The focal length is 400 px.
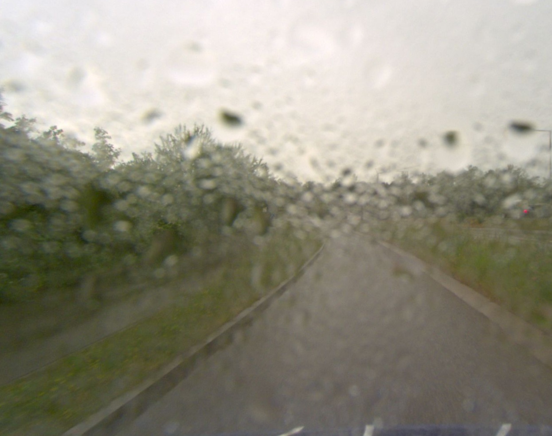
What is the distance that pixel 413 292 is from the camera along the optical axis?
891 cm

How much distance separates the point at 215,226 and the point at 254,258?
16407 millimetres

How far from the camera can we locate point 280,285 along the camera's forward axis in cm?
1030

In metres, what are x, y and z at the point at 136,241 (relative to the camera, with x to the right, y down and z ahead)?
(-4.49, 0.83, 15.52)

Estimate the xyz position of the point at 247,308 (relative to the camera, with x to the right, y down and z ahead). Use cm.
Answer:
(-41, 165, 764)

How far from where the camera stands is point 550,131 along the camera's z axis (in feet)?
93.0

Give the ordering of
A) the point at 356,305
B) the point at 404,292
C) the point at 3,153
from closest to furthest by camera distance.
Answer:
the point at 356,305, the point at 404,292, the point at 3,153

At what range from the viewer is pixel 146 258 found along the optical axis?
49.7 feet

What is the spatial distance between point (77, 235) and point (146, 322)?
6.98 m

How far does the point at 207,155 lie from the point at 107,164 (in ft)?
27.0

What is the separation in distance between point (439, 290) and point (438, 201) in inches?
2503

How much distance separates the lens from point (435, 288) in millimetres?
9097

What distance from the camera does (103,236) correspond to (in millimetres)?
13194

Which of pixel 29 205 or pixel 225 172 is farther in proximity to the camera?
pixel 225 172

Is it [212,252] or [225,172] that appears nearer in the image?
[212,252]

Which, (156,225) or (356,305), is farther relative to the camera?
(156,225)

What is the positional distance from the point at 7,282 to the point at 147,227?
802 cm

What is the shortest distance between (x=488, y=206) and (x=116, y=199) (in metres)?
54.7

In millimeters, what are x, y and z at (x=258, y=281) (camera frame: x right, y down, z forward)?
(-280, 1573, 10286)

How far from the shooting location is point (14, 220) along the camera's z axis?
1116 cm

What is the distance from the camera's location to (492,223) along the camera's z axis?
129 ft

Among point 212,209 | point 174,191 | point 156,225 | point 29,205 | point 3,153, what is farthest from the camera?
point 212,209

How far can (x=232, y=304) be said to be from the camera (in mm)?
7791
